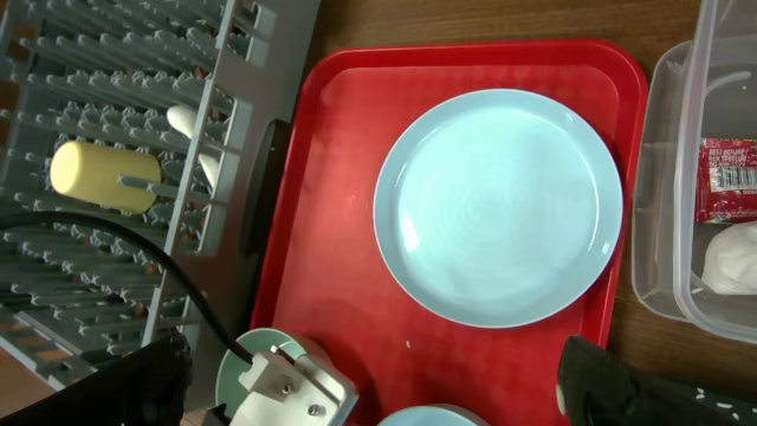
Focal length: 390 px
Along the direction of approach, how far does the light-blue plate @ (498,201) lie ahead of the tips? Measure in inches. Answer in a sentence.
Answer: In the pointing direction, the distance still to close between the jaws and the light-blue plate @ (498,201) is 8.3 in.
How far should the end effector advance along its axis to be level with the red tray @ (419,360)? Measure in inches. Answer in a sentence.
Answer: Along where the gripper points, the separation between its tips and the red tray @ (419,360) is 6.6 in.
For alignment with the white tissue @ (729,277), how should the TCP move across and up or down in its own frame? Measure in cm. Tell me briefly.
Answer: Go 20.1 cm right and 5.3 cm down.
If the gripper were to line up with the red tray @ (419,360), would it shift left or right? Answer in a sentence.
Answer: Compared with the jaws, the red tray @ (419,360) is off to the right.
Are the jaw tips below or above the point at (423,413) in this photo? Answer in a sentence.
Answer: In the photo, the jaw tips are above the point at (423,413).
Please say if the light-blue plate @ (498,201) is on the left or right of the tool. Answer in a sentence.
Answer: To grasp the light-blue plate @ (498,201), the jaws have to slide right.
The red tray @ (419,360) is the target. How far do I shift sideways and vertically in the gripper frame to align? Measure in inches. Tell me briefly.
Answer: Go 1.4 in right and 6.8 in down.
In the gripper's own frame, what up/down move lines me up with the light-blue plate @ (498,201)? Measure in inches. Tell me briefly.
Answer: Move the gripper 1.9 in down.
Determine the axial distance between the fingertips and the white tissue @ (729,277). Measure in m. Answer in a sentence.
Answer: Moving straight along its axis, the tool tip reaches the level of the white tissue @ (729,277) after 0.112 m.
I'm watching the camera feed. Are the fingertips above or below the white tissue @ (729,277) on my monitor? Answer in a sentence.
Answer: The fingertips appear below the white tissue @ (729,277) in the photo.
